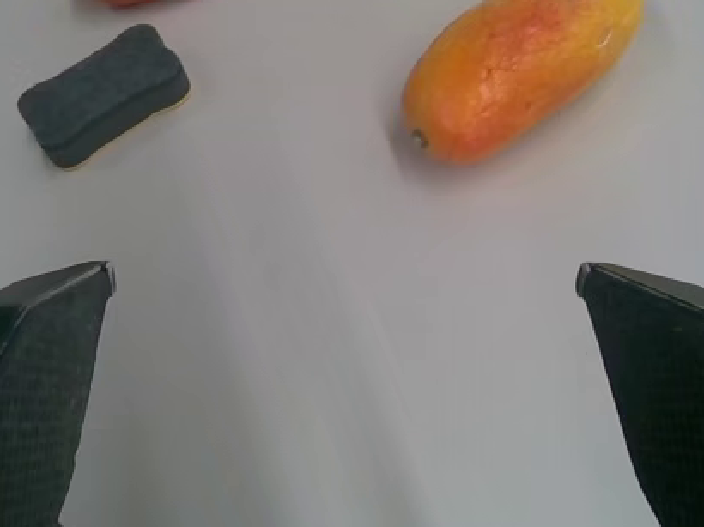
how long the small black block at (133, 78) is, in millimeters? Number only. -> 70
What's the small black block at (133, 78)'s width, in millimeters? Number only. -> 36
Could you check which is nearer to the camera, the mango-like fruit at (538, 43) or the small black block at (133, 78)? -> mango-like fruit
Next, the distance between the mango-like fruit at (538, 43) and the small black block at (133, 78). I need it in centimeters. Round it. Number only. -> 17
